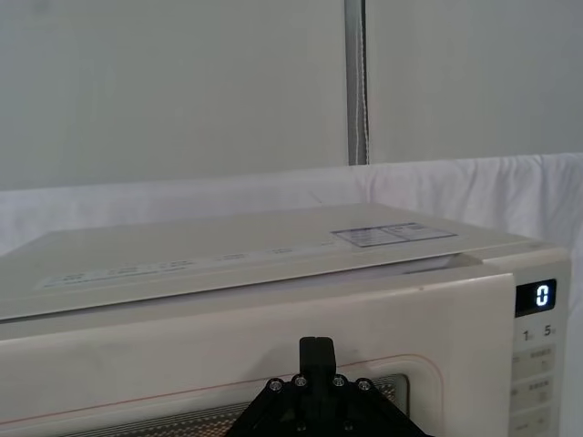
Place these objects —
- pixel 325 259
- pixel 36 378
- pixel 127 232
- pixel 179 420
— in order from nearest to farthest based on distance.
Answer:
pixel 36 378 < pixel 179 420 < pixel 325 259 < pixel 127 232

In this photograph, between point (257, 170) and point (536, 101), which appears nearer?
point (257, 170)

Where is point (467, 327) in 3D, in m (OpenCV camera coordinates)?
(0.106, 0.066, 0.219)

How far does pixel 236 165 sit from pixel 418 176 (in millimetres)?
371

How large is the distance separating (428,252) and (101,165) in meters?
0.651

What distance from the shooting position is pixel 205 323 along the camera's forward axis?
18.2cm

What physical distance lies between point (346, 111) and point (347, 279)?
649 mm

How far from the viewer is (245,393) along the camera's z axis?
7.56 inches

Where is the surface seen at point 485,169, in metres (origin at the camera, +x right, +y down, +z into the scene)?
(0.335, -0.088, 0.629)

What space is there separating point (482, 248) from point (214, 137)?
23.53 inches

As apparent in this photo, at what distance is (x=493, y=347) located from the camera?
0.226m

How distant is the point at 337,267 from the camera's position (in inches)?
9.48

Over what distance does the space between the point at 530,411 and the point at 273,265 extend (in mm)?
229

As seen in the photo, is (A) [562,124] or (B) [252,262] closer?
(B) [252,262]

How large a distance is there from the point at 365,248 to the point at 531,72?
0.881 m

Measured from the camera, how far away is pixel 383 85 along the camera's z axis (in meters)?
0.809

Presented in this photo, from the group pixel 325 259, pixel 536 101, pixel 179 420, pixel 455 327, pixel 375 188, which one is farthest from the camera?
pixel 536 101

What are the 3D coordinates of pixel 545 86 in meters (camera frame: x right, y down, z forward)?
(0.627, -0.332, 0.893)

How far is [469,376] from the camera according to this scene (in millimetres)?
226

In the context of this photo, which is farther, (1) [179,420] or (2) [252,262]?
(2) [252,262]

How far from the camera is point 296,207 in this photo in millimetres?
542

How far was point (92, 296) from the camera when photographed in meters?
0.205

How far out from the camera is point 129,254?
0.303m
